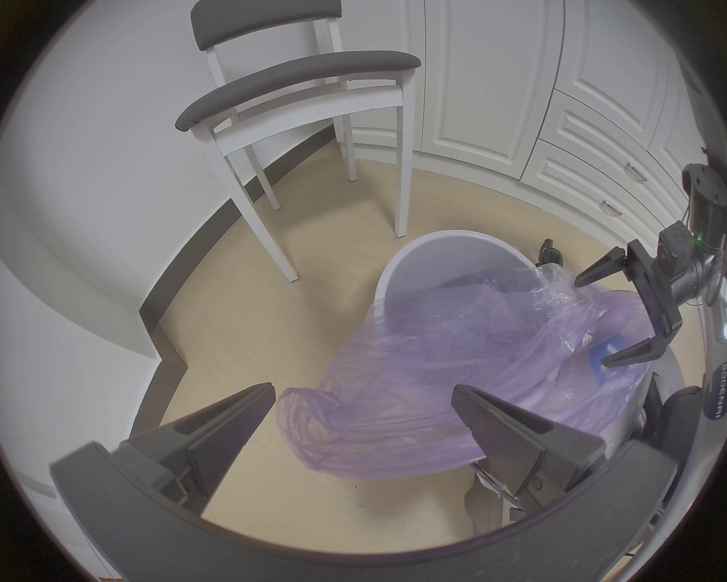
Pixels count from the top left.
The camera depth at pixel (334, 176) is 75.2 cm.
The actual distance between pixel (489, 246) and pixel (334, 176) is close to 72.8 cm.
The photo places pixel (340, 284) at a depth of 50.1 cm.
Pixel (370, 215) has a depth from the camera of 60.7 cm.
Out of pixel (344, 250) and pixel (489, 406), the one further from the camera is pixel (344, 250).
